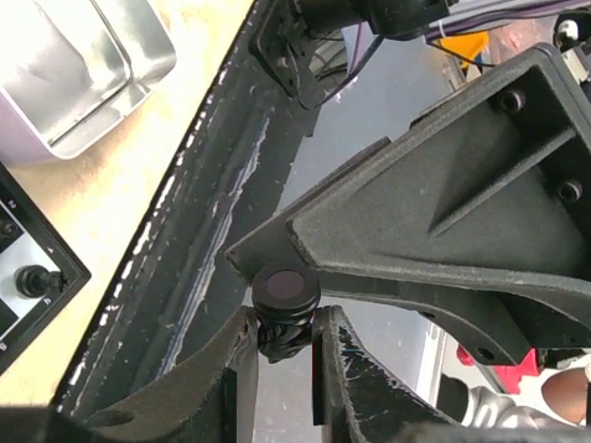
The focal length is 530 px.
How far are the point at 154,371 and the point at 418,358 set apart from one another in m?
0.461

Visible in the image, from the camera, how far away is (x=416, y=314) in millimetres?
733

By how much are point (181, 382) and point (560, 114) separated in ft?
0.371

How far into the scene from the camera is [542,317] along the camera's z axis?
0.613 ft

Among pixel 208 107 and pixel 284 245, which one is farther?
pixel 208 107

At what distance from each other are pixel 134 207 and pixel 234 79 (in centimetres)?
15.2

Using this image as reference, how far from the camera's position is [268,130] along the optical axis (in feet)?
1.576

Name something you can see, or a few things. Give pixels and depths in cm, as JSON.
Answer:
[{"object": "shiny metal tray", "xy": [62, 37], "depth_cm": 32.7}]

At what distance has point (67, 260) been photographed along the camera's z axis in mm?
307

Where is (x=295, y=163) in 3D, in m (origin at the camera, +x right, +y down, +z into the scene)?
(0.001, -0.055, 0.512)

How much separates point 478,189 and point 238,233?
317mm

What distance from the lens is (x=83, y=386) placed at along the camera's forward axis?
32.5 centimetres

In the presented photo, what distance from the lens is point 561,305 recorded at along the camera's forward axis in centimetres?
14.7

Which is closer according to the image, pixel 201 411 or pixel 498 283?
pixel 201 411

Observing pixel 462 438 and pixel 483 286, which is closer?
pixel 462 438

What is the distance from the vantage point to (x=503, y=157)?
0.143 meters

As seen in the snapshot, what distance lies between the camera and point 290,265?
0.136 metres

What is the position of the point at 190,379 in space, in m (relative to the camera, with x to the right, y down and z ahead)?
(-0.018, 0.027, 0.092)
